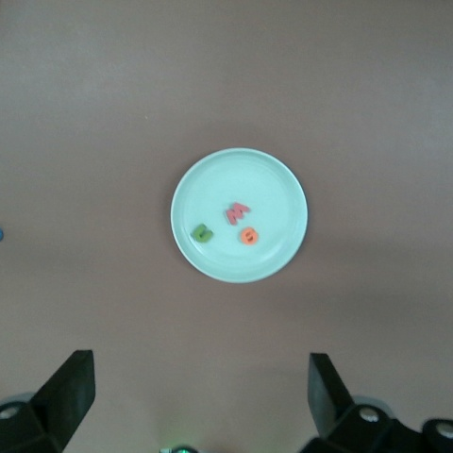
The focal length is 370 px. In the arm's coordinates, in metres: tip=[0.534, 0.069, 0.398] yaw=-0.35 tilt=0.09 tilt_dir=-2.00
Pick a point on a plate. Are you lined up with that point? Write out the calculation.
Plate: pixel (238, 189)
Going straight down, the gripper lands at: (220, 213)
Offset right in the picture ≈ 0.026 m
Offset up in the picture ≈ 0.036 m
Picture right, in the arm's axes = (cos(yaw), sin(yaw)) = (cos(-0.35), sin(-0.35)) = (0.939, -0.343)
Picture up, in the arm's axes = (-sin(yaw), cos(yaw)) = (0.343, 0.939)
Move = offset right · picture right + offset up · picture up = 0.026 · (0.939, -0.343) + 0.036 · (0.343, 0.939) = (0.037, 0.025) m
Target = tip + move = (0.534, 0.069) + (0.037, 0.025) = (0.571, 0.094) m
Length of the move = √(0.037² + 0.025²) = 0.045 m
Lined up (within 0.02 m)? 0.045 ≥ 0.02, so no
